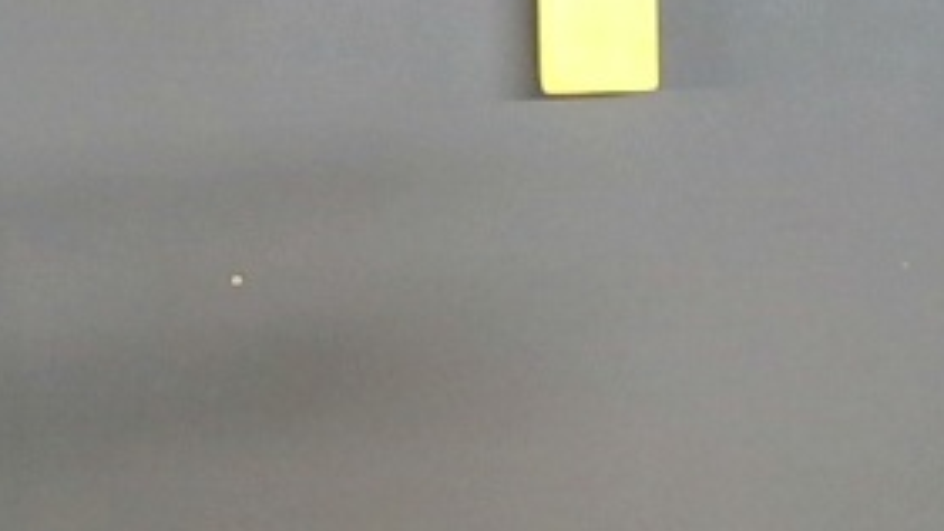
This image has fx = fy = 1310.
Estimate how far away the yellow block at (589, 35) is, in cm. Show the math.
Real size ≈ 5.0 cm
Opposite edges: (539, 35), (656, 35)
Size in the image = 656 - 539 = 117 px
Distance from the camera = focal length * real size / size in the image = 1310 * 5.0 / 117 = 56.0 cm
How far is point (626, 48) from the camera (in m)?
0.556
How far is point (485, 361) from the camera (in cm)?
61.3
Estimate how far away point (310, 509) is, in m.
0.625
